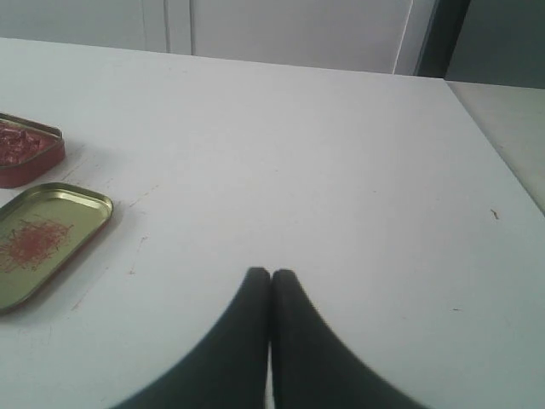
- distant one of the surface at 156,219, the surface at 368,319: surface at 156,219
- the surface at 156,219 / the surface at 114,52 distance (centimetres): 43
- camera-nearest of the surface at 538,190 and the surface at 114,52: surface at 538,190
- camera-to-surface at 90,216 distance (centimetres): 37
- range to the surface at 533,223 (centimetres): 41
- depth of the surface at 158,276 (centimetres): 32
